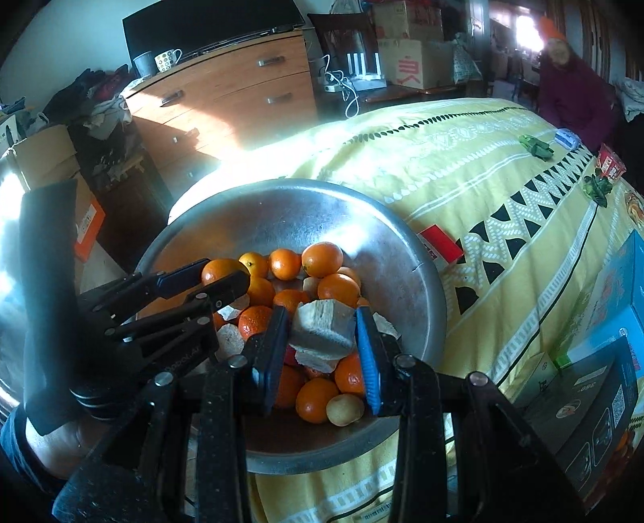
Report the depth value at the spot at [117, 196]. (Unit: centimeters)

81.6 cm

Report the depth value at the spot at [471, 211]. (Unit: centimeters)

32.5 cm

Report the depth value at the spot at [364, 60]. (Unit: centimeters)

104.8 cm

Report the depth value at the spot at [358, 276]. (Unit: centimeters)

26.2 cm

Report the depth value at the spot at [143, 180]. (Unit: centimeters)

86.1 cm

